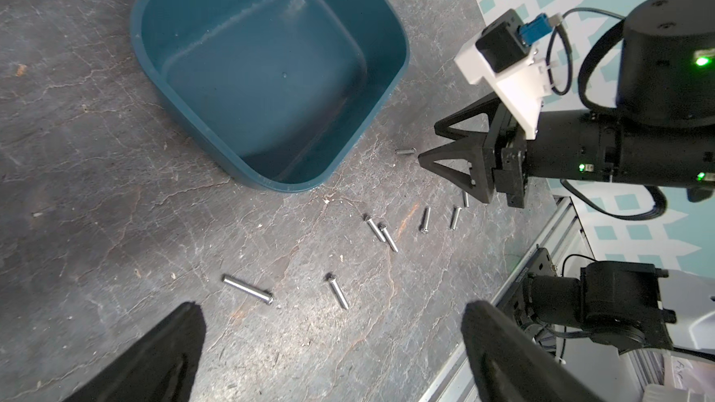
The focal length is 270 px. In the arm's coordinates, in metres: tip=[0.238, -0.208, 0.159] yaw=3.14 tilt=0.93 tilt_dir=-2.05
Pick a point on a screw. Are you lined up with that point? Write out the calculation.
Screw: at (330, 276)
Where the gripper would land if it went straight down: (235, 288)
Offset right in the picture ≈ 0.088 m
Offset up in the picture ≈ 0.006 m
Picture right, in the arm's axes = (cos(yaw), sin(yaw)) = (cos(3.14), sin(3.14)) = (-1.000, 0.002)
Picture up, in the arm's axes = (-sin(yaw), cos(yaw)) = (-0.002, -1.000)
Move = offset right × picture right + offset up × picture up = 0.088 × (-1.000, 0.002) + 0.006 × (-0.002, -1.000) = (-0.088, -0.006) m
New position = tip + move = (0.238, -0.208) + (-0.088, -0.006) = (0.150, -0.214) m
Length of the move = √((-0.088)² + (-0.006)²) = 0.088 m
Lined up (within 0.02 m)? 0.088 ≥ 0.02, so no
